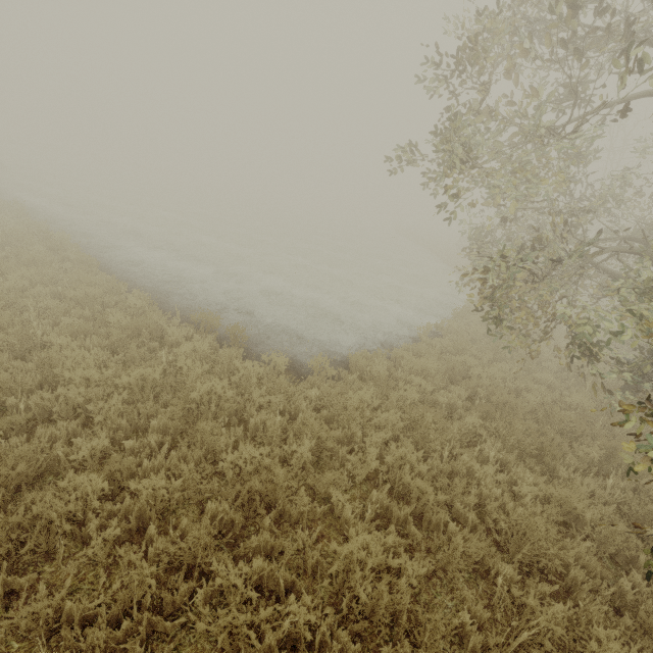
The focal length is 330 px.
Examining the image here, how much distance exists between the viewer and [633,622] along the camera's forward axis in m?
3.36

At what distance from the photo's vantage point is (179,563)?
324 cm

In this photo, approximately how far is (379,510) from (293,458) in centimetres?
136

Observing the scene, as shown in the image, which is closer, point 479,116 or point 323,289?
point 479,116

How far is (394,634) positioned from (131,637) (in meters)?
2.35

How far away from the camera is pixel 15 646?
2.61m

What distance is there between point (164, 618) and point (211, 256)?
14.4 m

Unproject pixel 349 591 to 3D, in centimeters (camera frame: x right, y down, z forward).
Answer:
(24, 274, 338)

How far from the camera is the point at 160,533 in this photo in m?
3.61

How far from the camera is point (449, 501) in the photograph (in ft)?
15.4

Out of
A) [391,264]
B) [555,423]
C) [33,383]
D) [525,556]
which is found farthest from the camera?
[391,264]

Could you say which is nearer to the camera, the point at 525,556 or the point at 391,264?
the point at 525,556

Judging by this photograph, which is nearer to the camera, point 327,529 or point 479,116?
point 327,529

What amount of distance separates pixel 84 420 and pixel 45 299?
4256 mm

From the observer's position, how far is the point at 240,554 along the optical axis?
3.40 m

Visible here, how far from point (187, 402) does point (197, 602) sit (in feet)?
8.76

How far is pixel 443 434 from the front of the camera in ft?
17.5

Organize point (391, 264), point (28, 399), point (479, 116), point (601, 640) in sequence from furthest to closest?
point (391, 264) > point (479, 116) > point (28, 399) > point (601, 640)

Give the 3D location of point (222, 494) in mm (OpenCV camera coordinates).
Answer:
(-1306, 2116, 4117)

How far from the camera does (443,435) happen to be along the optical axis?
566 cm

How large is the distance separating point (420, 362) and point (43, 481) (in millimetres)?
6673
